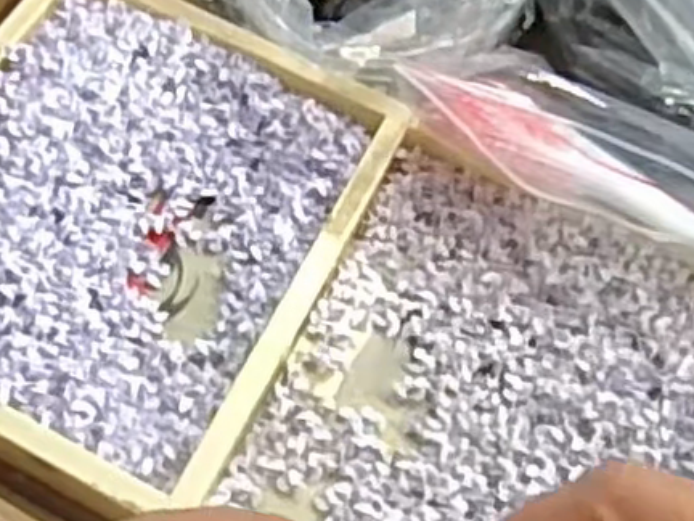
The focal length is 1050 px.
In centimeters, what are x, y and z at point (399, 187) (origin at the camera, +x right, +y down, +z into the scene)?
(2.0, -2.9, 42.6)

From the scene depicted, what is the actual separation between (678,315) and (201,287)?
0.178 m

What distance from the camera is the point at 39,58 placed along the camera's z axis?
41.4 centimetres

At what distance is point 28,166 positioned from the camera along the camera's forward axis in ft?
1.272

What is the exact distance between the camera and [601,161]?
39.6 centimetres

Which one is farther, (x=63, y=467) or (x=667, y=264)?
(x=667, y=264)

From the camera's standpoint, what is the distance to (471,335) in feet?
1.330

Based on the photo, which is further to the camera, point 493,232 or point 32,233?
point 493,232

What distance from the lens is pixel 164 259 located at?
1.319 feet

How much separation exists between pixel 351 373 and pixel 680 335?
12.1cm

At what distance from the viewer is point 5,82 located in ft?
1.332

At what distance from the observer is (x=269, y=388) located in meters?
0.378

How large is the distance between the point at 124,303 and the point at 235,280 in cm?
4.3

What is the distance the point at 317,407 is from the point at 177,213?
95mm

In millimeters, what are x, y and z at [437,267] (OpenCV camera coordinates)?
(34, 3, 415)

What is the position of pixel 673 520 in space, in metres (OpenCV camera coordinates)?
(0.058, 0.047, 0.200)

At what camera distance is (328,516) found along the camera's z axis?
366 mm

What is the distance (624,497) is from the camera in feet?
0.671

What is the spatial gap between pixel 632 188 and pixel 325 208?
11.3 centimetres

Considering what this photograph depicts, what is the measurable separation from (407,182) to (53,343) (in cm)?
15.4

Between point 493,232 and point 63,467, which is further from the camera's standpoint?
point 493,232
